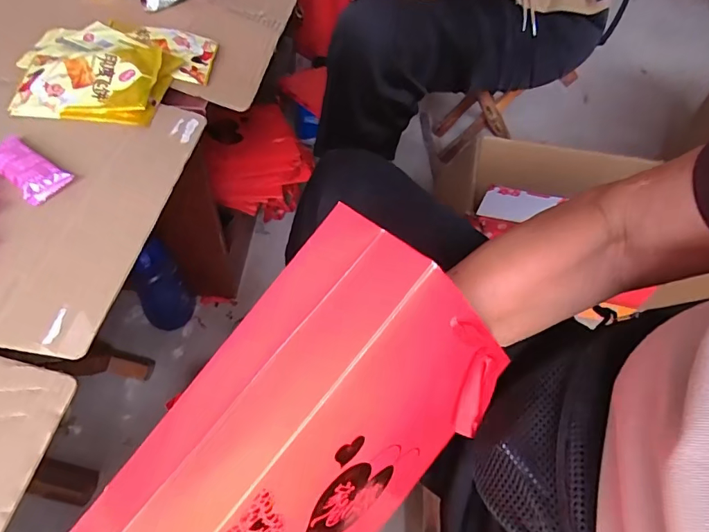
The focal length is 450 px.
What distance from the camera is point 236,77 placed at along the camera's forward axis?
1.967 feet

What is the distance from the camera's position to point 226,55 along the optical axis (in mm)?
622

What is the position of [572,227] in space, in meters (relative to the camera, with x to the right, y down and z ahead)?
(0.152, -0.027, 0.320)

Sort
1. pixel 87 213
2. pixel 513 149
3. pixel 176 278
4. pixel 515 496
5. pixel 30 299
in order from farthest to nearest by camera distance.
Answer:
pixel 513 149 > pixel 176 278 > pixel 87 213 > pixel 30 299 > pixel 515 496

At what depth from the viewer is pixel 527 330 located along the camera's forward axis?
0.332m

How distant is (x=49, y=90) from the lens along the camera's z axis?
50.1cm

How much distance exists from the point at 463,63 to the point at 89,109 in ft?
1.930

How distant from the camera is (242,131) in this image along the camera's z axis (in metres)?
0.960

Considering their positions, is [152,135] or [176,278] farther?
[176,278]

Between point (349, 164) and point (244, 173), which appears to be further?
point (244, 173)

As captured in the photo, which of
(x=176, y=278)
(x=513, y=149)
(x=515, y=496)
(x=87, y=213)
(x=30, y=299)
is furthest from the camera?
(x=513, y=149)

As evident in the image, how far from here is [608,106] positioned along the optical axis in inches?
55.94

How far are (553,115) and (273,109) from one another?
0.898 meters

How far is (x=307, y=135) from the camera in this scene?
113.9cm

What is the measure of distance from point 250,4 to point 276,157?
292 millimetres

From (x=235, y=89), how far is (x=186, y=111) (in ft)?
0.265

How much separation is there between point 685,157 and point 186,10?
2.200ft

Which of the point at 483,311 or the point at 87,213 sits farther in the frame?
the point at 87,213

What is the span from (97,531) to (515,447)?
10.30 inches

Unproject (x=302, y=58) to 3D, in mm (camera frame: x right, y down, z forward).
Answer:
(-173, -687, 1499)

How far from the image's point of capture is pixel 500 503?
304 millimetres

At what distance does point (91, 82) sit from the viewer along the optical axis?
0.513 m

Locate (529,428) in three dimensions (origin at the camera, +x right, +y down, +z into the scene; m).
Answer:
(0.121, 0.113, 0.315)
